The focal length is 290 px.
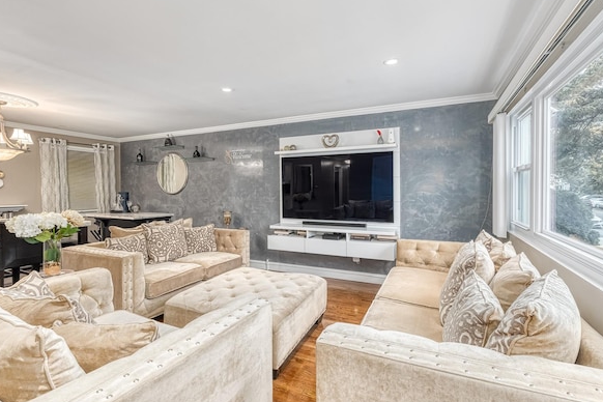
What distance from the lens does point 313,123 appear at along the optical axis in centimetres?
421

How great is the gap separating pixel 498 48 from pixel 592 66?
0.85 m

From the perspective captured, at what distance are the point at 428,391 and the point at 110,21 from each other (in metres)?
2.56

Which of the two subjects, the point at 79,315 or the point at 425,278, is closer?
the point at 79,315

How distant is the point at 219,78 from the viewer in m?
2.85

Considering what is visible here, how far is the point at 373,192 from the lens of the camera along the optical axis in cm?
378

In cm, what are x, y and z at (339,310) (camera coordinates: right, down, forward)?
(39, 114, 302)

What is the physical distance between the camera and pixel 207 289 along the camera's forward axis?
243cm

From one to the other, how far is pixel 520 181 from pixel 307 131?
8.60 ft

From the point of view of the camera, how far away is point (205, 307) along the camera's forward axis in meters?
2.13

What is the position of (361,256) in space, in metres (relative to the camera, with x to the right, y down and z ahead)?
(0.73, 0.68, 3.58)

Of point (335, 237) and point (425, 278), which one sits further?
point (335, 237)

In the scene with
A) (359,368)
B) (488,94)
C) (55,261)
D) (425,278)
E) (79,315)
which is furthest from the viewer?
(488,94)

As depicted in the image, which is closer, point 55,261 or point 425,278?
point 55,261

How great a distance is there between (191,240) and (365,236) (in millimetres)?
2174

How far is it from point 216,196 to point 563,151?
448 cm

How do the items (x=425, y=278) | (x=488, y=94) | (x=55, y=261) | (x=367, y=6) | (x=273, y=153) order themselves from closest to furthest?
(x=367, y=6), (x=55, y=261), (x=425, y=278), (x=488, y=94), (x=273, y=153)

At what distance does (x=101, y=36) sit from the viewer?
81.6 inches

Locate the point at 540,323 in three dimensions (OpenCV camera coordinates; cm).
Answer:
(73, 38, 89)

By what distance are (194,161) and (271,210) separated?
1802 millimetres

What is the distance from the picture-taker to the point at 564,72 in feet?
5.86

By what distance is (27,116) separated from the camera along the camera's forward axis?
421 cm

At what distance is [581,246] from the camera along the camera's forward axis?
1.64 metres
